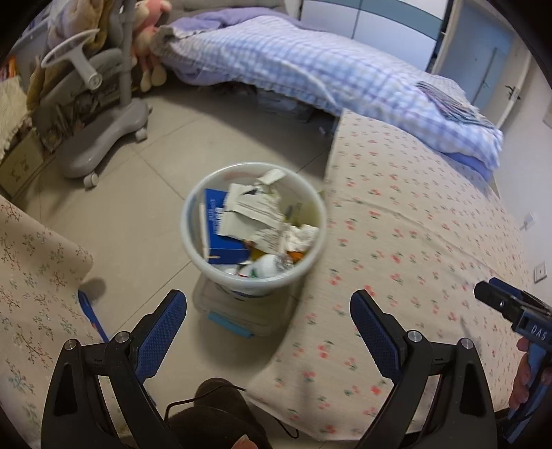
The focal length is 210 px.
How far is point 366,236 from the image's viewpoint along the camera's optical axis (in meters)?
0.25

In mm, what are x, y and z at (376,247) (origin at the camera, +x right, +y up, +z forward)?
(132, -18, 242)

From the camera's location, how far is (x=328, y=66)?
481 millimetres

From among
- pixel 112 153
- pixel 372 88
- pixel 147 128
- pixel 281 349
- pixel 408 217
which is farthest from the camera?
pixel 147 128

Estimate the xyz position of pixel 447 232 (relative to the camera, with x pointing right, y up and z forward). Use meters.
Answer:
(0.300, 0.001, 0.266)

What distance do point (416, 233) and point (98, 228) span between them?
2.841ft

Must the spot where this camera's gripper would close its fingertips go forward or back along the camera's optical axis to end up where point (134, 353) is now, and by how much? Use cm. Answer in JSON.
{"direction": "back", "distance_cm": 7.4}

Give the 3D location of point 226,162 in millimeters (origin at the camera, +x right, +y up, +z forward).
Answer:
(-165, 262, 742)

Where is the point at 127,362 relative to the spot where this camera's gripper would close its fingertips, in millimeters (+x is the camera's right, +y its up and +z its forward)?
(-50, -10, -80)

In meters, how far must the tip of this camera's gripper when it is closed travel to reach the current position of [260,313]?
0.27

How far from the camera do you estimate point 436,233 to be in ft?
0.85

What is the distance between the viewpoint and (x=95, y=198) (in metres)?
0.61

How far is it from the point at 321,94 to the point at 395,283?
1.905ft

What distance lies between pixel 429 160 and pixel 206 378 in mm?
729

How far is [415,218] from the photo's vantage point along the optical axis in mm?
273

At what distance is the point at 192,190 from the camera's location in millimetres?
270

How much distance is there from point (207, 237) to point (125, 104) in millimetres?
1096

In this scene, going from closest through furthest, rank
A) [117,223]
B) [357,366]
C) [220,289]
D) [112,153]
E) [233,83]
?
[357,366]
[220,289]
[117,223]
[112,153]
[233,83]

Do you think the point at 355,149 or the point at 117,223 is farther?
the point at 117,223

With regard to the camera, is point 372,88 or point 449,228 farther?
point 372,88

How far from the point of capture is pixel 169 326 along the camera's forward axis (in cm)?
8.4

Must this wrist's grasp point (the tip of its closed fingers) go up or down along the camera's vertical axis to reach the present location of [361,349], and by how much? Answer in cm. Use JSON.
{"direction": "down", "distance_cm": 8.3}

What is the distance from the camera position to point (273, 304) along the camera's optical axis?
1.262 feet

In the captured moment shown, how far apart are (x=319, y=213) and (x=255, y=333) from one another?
0.25 metres

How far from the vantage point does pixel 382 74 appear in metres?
0.42

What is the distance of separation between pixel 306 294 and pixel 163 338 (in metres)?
0.17

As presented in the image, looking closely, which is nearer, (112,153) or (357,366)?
(357,366)
